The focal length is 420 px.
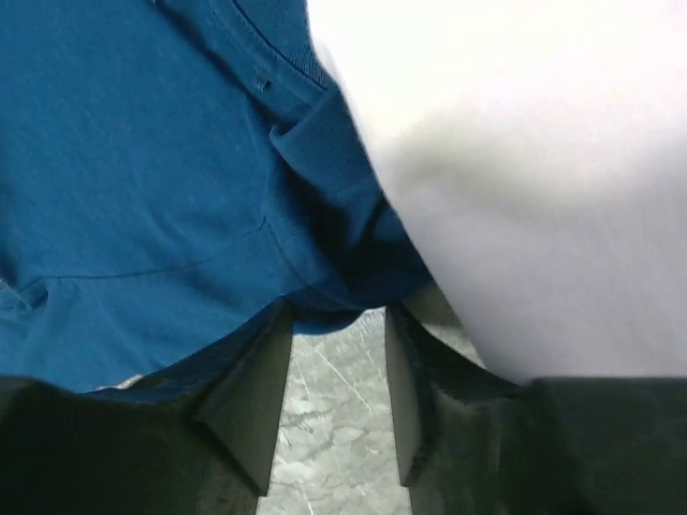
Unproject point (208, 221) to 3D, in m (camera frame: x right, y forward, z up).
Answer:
(-0.056, 0.164, 0.013)

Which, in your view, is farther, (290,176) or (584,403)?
(290,176)

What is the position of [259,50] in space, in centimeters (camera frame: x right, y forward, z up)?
(-2.8, 12.8, 6.3)

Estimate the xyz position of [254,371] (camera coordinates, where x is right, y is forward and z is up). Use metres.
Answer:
(-0.022, 0.094, -0.026)

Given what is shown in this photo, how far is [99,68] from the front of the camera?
0.160 m

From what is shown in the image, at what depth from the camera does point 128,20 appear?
145 millimetres

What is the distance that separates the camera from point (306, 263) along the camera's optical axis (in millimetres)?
130

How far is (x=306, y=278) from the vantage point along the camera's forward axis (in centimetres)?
13.4

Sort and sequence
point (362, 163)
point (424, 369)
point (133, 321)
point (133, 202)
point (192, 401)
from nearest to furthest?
point (192, 401) < point (424, 369) < point (362, 163) < point (133, 202) < point (133, 321)

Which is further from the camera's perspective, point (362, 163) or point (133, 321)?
point (133, 321)

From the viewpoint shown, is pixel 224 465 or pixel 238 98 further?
pixel 238 98

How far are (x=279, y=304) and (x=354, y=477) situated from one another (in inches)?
4.53

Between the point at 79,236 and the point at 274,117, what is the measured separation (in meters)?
0.132

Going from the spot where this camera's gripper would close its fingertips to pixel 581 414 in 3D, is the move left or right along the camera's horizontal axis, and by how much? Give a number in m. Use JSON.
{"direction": "right", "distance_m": 0.023}

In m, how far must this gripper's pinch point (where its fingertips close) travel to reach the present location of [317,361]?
0.041

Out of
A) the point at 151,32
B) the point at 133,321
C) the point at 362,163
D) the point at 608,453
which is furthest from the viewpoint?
the point at 133,321

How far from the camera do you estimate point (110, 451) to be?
45 mm

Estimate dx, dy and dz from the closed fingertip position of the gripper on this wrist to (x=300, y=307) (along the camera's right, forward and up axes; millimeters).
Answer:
(-13, 1, 0)

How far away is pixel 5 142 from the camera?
0.205m

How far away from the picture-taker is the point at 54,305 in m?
0.239

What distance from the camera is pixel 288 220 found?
0.126 metres

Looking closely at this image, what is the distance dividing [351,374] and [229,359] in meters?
0.092

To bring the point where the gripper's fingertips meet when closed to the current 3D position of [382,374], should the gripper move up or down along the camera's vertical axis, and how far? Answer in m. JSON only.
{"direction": "down", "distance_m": 0.029}

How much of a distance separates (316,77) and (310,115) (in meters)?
0.017

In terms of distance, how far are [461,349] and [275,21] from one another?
120 mm

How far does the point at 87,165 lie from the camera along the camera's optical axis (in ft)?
0.603

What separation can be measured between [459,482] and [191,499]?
0.042 meters
